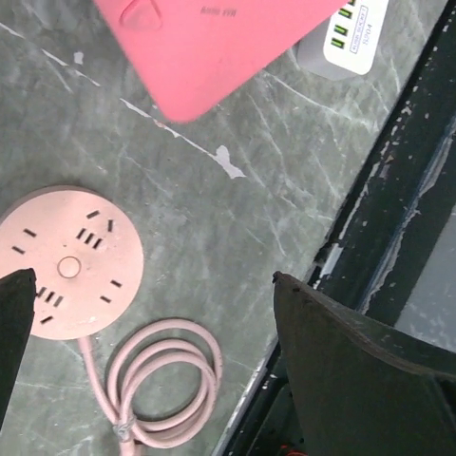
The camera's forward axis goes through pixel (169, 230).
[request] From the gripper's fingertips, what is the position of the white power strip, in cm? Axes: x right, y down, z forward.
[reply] (13.1, -15.4, 15.4)
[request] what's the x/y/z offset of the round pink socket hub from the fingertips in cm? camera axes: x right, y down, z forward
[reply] (-6.0, -1.5, 11.2)
